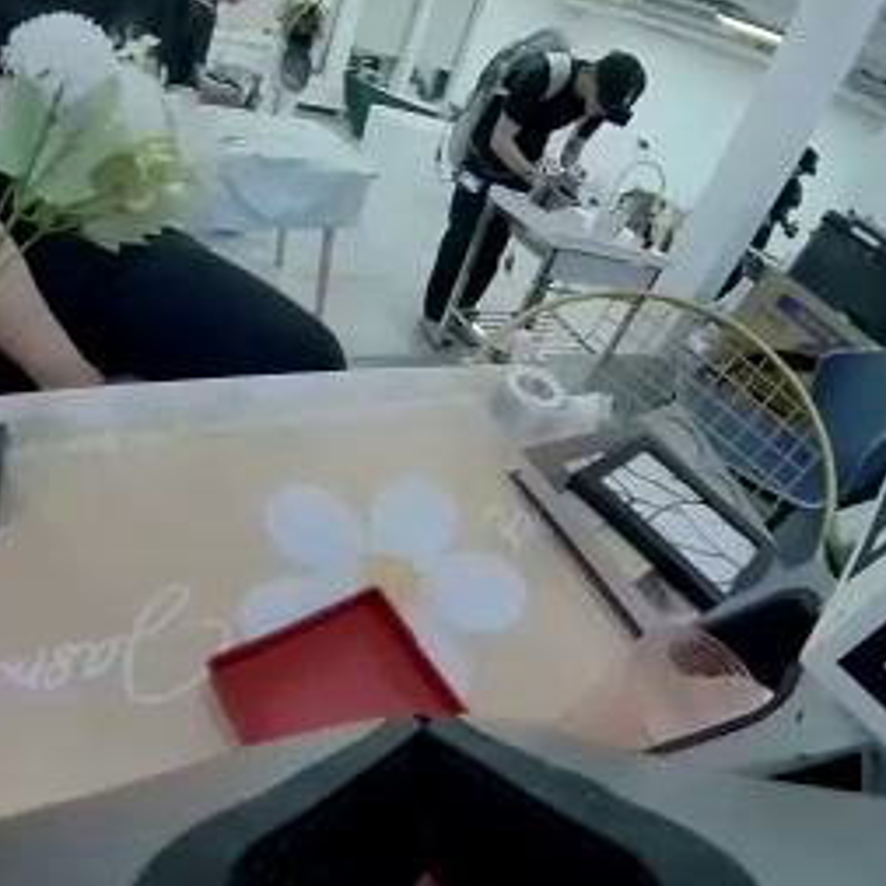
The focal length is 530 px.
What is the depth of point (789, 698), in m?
0.142
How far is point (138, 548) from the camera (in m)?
0.279
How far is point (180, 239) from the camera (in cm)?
67.6
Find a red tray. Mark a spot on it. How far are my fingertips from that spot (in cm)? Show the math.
Where the fingertips would meet: at (455, 706), depth ≈ 11.0 cm
Red tray: at (348, 663), depth ≈ 26.5 cm
Forward = object depth - fingertip depth = 26.5 - 11.0 = 15.5 cm
Right of the fingertips ≈ -4.5 cm
Down from the fingertips ≈ 5.1 cm
Total distance = √(forward² + right² + down²) = √(15.5² + (-4.5)² + 5.1²) = 16.9 cm
